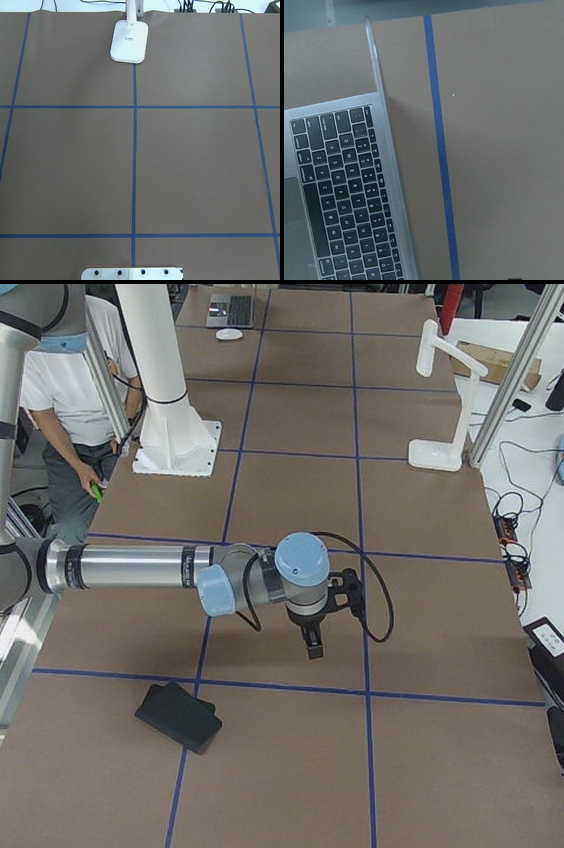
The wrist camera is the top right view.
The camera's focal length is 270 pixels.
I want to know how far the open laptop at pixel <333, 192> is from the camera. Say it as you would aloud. Thirty-four centimetres
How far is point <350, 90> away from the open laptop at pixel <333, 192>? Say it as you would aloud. Thirteen centimetres
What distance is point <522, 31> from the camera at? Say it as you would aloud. Thirty-five centimetres
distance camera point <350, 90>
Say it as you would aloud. Thirty-four centimetres
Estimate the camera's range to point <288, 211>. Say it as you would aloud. Thirty-four centimetres
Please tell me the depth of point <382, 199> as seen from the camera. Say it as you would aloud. Thirty-four centimetres
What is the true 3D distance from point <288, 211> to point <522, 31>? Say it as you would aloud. Thirty-seven centimetres
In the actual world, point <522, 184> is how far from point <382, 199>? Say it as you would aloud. Eighteen centimetres
